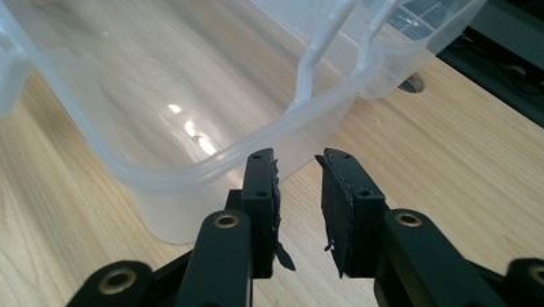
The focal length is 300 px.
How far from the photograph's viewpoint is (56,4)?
31.5 cm

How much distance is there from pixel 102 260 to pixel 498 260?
0.987 feet

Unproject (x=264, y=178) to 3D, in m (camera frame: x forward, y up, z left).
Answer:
(0.085, -0.007, 0.002)

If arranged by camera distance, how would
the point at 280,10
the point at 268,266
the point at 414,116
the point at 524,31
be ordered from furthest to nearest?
the point at 524,31 → the point at 280,10 → the point at 414,116 → the point at 268,266

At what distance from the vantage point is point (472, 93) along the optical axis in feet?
1.210

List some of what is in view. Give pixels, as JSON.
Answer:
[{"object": "clear plastic box", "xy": [191, 135]}]

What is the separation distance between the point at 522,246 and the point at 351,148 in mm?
168

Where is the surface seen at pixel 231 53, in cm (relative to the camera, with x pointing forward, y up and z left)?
(32.1, 10.9, 4.3)

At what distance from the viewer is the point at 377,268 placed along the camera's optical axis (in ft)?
0.248

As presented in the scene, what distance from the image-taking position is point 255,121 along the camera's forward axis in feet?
0.901

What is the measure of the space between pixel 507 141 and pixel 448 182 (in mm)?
117

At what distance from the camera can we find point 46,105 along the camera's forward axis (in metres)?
0.244

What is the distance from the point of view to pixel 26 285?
17.4 cm

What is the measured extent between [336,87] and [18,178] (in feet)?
0.743

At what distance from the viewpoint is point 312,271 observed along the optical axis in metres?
0.210

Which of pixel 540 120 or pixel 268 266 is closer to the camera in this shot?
pixel 268 266

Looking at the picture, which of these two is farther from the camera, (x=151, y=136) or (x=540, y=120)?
(x=540, y=120)

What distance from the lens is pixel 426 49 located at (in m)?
0.278
